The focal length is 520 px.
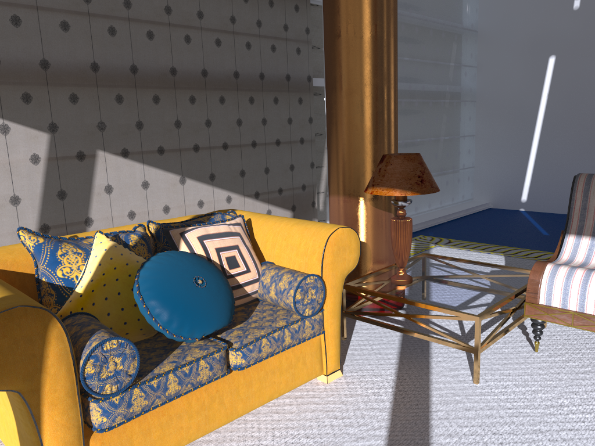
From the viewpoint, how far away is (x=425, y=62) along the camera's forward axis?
21.9 feet

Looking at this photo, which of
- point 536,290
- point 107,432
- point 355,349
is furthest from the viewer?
point 355,349

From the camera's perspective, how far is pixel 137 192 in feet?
13.6

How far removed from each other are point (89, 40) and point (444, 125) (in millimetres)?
4910

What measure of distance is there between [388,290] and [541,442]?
358 inches

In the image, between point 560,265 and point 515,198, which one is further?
point 515,198

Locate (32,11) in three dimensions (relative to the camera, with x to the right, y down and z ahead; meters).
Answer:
(-1.85, -1.45, 3.45)

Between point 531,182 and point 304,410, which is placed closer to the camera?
point 304,410

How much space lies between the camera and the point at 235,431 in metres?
2.31

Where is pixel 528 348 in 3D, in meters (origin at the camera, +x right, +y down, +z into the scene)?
(1.29, 0.70, 3.03)

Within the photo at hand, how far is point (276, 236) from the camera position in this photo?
2824 millimetres

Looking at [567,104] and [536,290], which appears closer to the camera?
[536,290]

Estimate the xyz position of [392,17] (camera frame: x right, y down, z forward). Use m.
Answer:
(0.54, -1.37, 3.34)

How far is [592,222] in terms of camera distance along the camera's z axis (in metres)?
3.09

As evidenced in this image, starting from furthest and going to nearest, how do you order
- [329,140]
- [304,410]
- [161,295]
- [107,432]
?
[329,140]
[304,410]
[161,295]
[107,432]

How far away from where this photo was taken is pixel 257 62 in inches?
192

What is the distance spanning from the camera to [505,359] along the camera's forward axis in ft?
9.53

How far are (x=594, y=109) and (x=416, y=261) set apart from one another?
5729mm

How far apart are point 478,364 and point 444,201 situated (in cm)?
507

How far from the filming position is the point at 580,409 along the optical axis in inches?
93.6

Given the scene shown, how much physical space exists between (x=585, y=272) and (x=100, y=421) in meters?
2.46

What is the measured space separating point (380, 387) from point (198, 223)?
1.26 meters

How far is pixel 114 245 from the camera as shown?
2.28 metres
